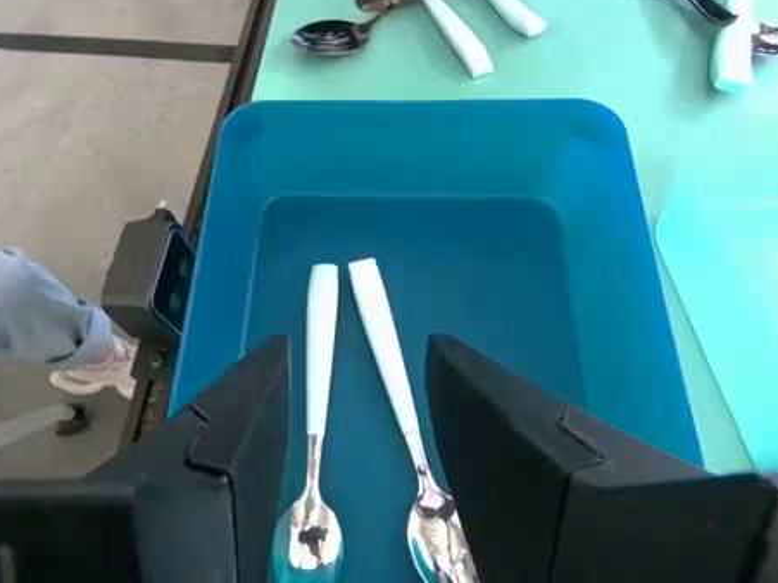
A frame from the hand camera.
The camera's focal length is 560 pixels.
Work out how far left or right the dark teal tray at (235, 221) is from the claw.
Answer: 2.1 inches left
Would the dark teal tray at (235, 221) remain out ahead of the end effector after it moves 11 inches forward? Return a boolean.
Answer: false
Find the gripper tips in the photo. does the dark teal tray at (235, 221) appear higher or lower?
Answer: higher
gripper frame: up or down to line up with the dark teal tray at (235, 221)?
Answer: down
